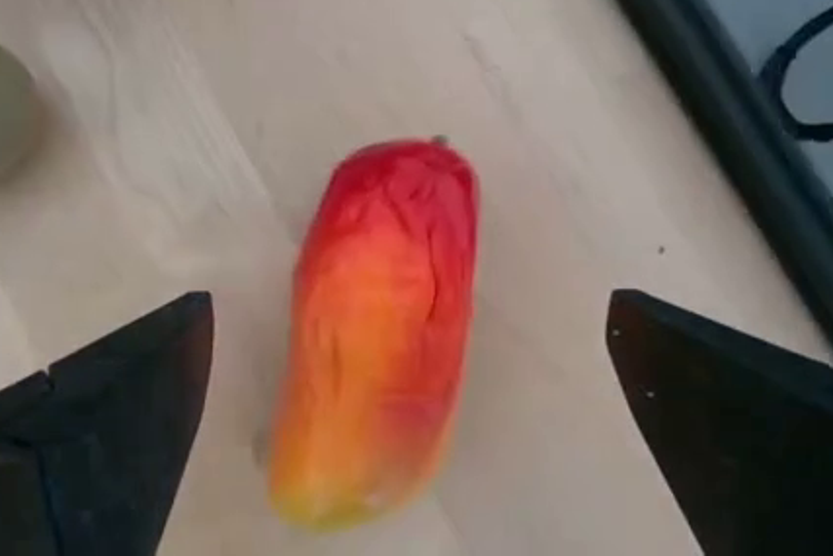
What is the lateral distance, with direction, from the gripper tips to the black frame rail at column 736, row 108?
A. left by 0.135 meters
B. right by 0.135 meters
B
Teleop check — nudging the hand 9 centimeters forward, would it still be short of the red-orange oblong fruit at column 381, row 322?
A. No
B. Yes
A
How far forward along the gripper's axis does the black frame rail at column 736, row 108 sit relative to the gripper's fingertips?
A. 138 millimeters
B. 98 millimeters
A
